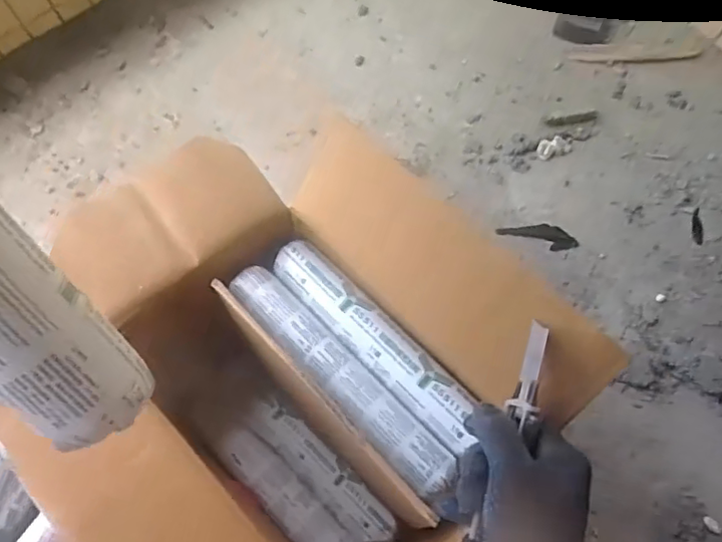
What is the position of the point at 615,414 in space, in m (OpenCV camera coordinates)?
(0.311, 0.175, 0.720)

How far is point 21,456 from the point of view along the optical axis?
405mm

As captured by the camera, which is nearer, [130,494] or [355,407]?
[130,494]

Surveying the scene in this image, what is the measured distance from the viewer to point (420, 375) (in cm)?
52.3

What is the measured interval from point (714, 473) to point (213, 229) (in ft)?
2.068

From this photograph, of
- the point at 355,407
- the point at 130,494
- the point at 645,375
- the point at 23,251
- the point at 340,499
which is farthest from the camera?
the point at 645,375

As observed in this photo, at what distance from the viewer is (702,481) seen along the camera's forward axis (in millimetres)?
683

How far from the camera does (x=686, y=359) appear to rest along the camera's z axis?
0.738 m

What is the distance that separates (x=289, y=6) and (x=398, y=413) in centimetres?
68.3

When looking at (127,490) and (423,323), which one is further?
(423,323)

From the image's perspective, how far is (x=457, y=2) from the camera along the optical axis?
912 millimetres

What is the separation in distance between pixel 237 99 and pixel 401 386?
54.1 centimetres

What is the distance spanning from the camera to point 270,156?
0.844 meters

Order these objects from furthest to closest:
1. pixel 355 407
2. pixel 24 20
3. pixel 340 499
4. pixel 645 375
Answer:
pixel 24 20
pixel 645 375
pixel 340 499
pixel 355 407

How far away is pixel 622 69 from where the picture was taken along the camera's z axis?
2.906ft

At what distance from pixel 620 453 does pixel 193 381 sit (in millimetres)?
509

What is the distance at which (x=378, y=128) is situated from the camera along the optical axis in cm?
86.1

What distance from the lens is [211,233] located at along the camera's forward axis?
53.1cm

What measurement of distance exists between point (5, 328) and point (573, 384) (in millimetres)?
375

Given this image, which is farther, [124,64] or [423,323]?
[124,64]

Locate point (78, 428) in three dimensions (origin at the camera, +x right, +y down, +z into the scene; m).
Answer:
(-0.113, 0.063, 0.240)

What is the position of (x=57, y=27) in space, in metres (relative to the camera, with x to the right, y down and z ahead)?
(-0.436, -0.350, 0.862)

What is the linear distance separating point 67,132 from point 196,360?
0.417 meters
